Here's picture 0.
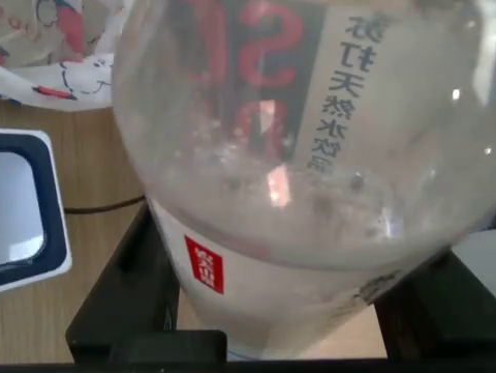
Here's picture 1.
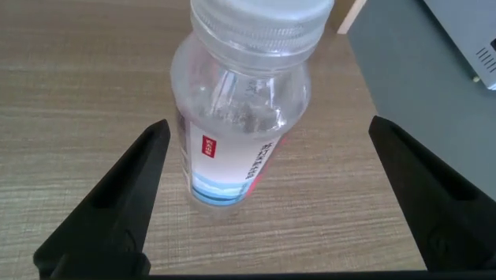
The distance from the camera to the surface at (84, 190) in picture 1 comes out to 20cm.
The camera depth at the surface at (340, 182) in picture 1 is 25cm.
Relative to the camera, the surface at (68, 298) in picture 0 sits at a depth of 26cm.
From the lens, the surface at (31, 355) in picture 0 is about 23cm away.
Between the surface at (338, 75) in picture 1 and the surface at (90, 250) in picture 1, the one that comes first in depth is the surface at (90, 250) in picture 1.
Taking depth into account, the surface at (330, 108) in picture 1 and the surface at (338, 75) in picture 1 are 6cm apart.
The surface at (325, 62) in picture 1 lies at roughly 33cm from the camera.
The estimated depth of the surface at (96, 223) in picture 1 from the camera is 7cm.
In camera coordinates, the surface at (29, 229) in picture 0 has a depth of 19cm.
